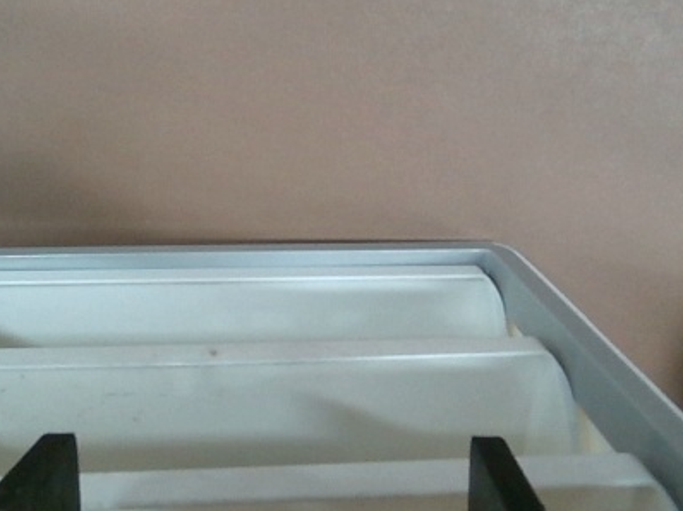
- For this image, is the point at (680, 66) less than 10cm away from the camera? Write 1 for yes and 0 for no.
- 0
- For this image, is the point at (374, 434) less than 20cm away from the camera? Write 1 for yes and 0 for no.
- 0
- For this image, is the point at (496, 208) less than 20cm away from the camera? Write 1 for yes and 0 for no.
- 0
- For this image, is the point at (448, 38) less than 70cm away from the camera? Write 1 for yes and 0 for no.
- 1
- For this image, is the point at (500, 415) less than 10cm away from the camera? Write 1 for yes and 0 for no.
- 0
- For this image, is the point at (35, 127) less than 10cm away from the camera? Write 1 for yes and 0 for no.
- 0
